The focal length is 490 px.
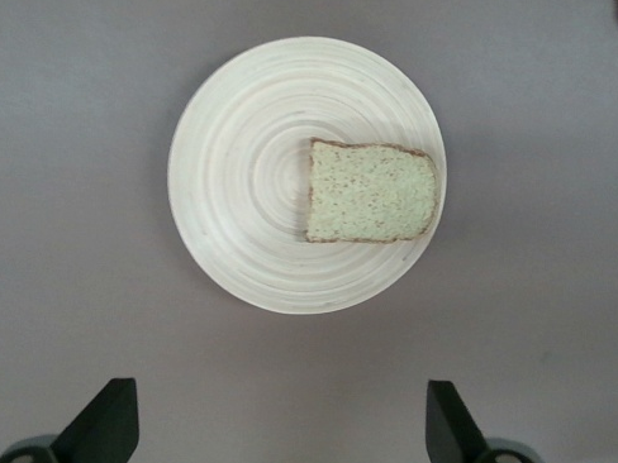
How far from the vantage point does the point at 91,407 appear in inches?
5.18

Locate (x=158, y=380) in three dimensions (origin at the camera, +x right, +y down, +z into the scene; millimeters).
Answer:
(-183, 181, 601)

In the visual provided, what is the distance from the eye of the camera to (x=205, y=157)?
0.52m

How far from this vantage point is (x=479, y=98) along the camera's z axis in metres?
0.57

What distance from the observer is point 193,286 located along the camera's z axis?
1.908ft

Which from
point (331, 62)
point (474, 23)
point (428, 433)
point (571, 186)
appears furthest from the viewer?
point (571, 186)

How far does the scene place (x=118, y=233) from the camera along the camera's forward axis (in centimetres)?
55.4

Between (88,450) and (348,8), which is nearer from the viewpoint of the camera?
(88,450)

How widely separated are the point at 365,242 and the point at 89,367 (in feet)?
1.18

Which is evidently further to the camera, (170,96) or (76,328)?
(76,328)

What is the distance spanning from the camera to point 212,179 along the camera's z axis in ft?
1.75

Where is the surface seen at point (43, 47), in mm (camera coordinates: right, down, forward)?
(-271, -188, 497)

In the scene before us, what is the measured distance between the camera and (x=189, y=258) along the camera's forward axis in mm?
574

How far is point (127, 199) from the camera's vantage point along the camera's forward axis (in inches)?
21.51

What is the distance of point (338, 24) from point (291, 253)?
0.26m

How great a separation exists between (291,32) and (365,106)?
114 mm

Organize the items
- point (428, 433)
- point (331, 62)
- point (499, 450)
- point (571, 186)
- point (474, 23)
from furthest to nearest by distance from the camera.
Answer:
1. point (571, 186)
2. point (474, 23)
3. point (331, 62)
4. point (428, 433)
5. point (499, 450)

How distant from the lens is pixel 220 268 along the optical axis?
1.791ft

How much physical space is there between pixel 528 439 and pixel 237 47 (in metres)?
0.66

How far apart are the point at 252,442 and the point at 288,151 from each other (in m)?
0.38

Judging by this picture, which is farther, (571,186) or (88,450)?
(571,186)

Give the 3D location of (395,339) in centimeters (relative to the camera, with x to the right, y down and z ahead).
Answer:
(11.2, 14.0, 63.4)

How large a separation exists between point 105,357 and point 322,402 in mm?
274
